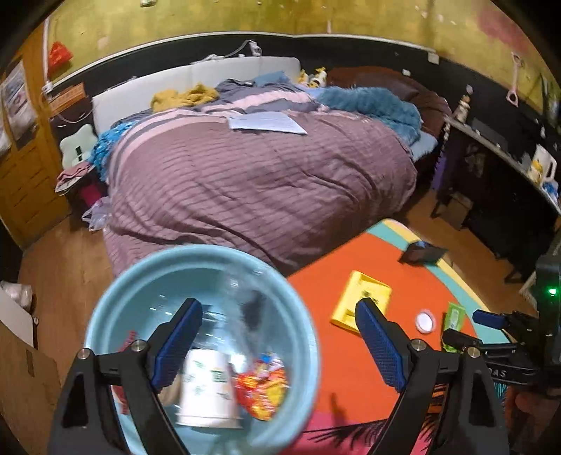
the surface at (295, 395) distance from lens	0.159 m
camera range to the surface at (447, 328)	0.249 m
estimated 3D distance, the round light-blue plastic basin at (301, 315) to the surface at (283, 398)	0.090 m
